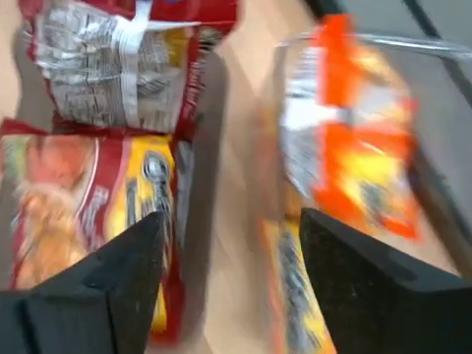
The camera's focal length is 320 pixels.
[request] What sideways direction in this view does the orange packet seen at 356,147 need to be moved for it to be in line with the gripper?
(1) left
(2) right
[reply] 1
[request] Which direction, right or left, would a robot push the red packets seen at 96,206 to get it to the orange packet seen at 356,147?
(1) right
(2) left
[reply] 1
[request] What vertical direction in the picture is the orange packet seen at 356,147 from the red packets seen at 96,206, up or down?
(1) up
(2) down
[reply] 1
